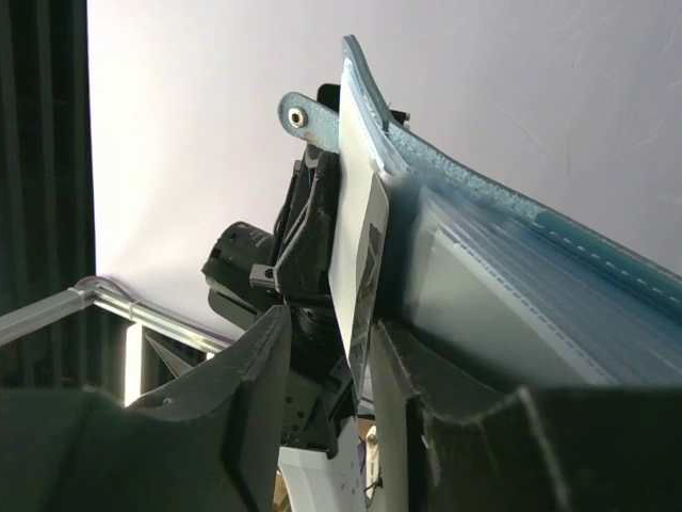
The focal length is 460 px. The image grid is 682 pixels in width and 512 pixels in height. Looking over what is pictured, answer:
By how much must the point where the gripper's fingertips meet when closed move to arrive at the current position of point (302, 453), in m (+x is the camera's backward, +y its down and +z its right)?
(-0.188, 0.126, -0.024)

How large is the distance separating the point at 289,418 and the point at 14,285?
213.0cm

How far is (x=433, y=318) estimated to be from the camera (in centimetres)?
11.3

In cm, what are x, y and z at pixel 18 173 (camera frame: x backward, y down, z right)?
(-183.1, -33.3, -129.8)

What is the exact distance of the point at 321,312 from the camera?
0.930 ft

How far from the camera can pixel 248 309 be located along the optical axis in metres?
0.333

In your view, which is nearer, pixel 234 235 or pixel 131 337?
pixel 234 235

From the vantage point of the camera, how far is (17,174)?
1827mm

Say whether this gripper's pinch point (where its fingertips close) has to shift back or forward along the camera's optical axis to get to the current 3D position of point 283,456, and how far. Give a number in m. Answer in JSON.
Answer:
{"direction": "forward", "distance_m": 0.195}

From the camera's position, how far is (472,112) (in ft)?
1.806

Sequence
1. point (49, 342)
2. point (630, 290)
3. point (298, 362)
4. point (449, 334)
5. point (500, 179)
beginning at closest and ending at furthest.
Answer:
point (630, 290) → point (449, 334) → point (298, 362) → point (500, 179) → point (49, 342)

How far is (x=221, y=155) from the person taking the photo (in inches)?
26.83

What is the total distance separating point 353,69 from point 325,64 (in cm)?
48.4

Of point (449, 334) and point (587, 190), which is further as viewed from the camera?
point (587, 190)

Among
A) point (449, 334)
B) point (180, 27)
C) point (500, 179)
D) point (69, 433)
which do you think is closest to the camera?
point (69, 433)

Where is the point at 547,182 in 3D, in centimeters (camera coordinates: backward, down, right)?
(-54.6, -8.6, 24.4)

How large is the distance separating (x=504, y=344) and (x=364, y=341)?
0.172 feet

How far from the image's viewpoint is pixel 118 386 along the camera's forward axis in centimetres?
285.6

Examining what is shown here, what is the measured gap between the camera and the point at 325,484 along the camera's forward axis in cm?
34.5

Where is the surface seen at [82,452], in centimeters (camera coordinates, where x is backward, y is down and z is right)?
(-3.2, 1.4, -1.8)

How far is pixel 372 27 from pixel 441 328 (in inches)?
21.04

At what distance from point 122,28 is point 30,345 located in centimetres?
201.0

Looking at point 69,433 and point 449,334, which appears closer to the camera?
point 69,433

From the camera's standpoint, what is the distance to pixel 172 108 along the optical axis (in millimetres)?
684

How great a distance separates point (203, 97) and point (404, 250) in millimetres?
630

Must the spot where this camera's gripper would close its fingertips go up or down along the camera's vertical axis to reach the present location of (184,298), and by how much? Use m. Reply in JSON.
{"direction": "down", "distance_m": 0.053}

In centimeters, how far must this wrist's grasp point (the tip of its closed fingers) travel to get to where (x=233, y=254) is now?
18.5
